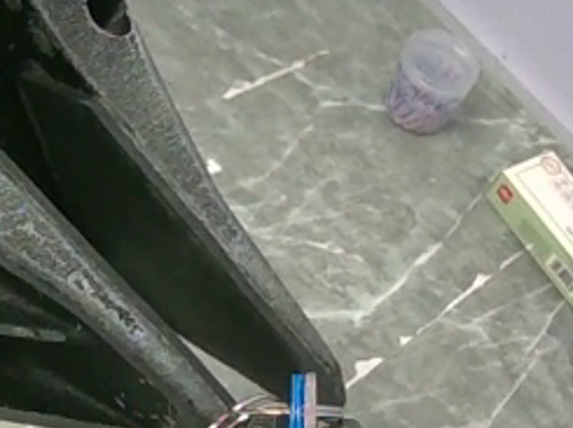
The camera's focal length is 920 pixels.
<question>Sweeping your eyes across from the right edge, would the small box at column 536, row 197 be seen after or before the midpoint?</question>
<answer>Before</answer>
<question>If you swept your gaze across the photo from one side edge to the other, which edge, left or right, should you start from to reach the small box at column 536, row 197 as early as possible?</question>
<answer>Right</answer>
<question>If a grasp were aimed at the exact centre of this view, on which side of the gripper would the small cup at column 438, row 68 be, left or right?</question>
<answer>Right</answer>
